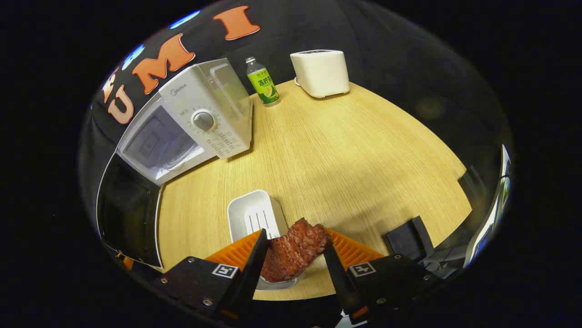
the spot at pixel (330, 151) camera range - 240 millimeters.
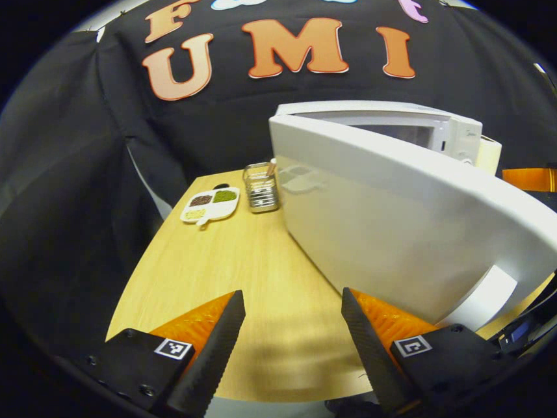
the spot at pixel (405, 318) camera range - 86 millimeters.
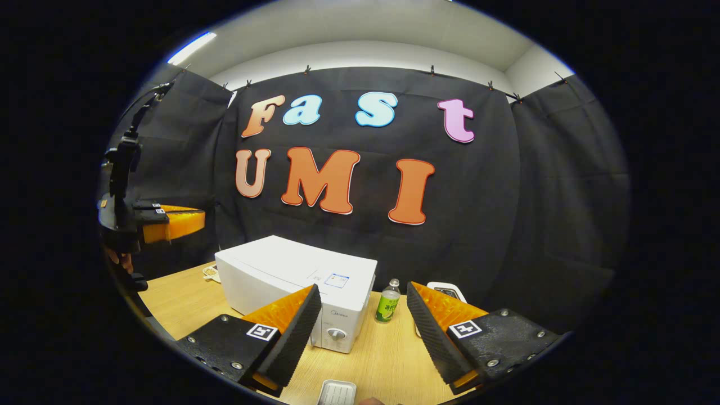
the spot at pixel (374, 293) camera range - 659 millimeters.
